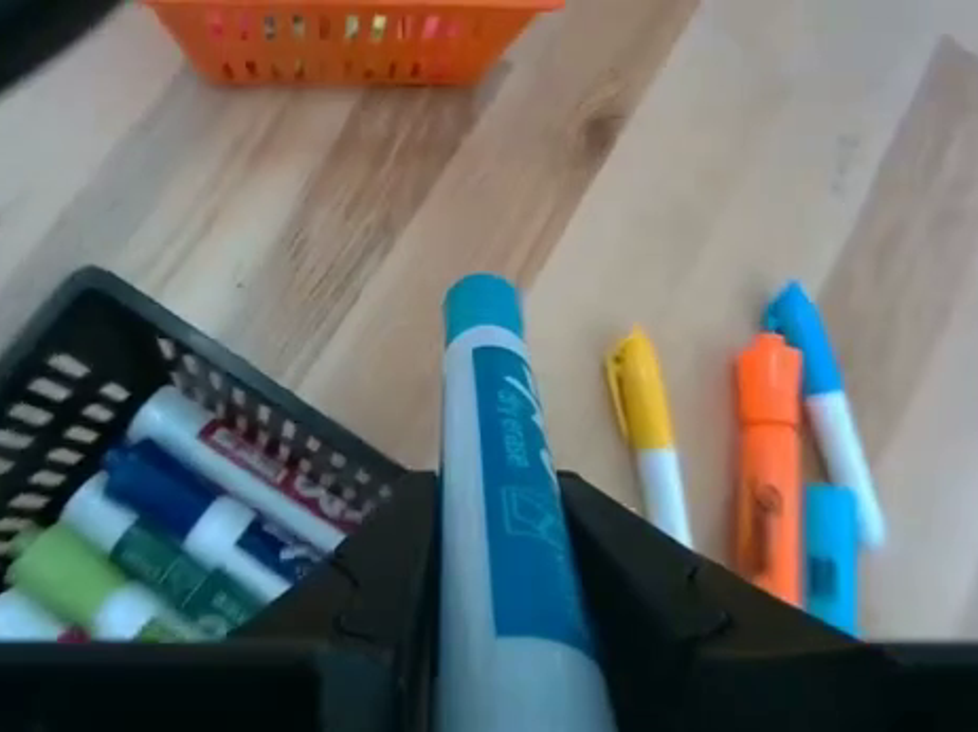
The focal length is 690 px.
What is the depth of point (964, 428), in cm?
23.9
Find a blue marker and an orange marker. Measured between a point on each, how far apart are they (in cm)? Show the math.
Blue marker: at (790, 316), depth ≈ 22.3 cm
Orange marker: at (771, 561), depth ≈ 20.3 cm
Difference across the image ≈ 7.7 cm
Depth difference = 22.3 - 20.3 = 2.0 cm
Straight-line distance = sqrt(difference across the image^2 + depth difference^2) = sqrt(7.7^2 + 2.0^2) = 8.0 cm
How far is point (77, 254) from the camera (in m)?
0.200
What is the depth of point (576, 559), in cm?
8.9
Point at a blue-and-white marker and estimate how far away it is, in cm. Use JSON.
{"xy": [526, 709], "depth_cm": 6.3}
